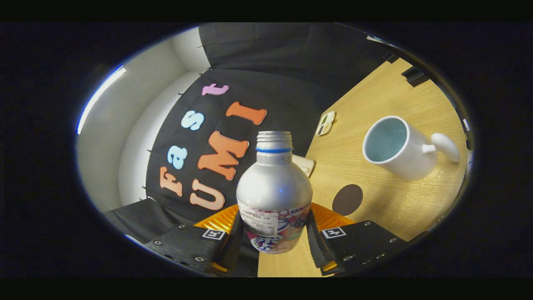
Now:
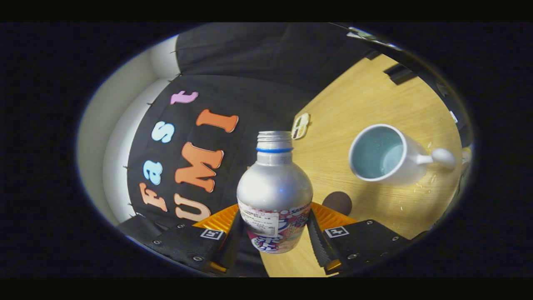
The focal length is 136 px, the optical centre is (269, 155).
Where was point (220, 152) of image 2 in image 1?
[246, 143]
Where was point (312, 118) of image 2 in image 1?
[338, 116]
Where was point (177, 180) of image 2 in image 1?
[200, 166]
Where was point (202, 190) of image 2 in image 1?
[222, 178]
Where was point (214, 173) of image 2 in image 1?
[237, 162]
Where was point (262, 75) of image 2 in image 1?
[292, 72]
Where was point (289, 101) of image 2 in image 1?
[317, 100]
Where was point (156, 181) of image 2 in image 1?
[178, 166]
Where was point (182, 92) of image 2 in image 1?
[213, 85]
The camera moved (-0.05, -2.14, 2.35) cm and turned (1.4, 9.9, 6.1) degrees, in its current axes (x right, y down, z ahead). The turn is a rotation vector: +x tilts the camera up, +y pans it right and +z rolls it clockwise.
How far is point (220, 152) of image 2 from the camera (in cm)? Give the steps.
In image 1: (246, 143)
Lens distortion: small
With the camera's turn undone = (246, 143) rotated by (-1.4, -9.9, -6.1) degrees = (220, 150)
Parallax in y = 150 − 152 = -2 px, too small to triangulate
Estimated depth ≈ 70.5 cm
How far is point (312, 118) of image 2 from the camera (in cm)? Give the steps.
In image 1: (338, 116)
Lens distortion: too large to triangulate
Estimated depth ≈ 38.9 cm
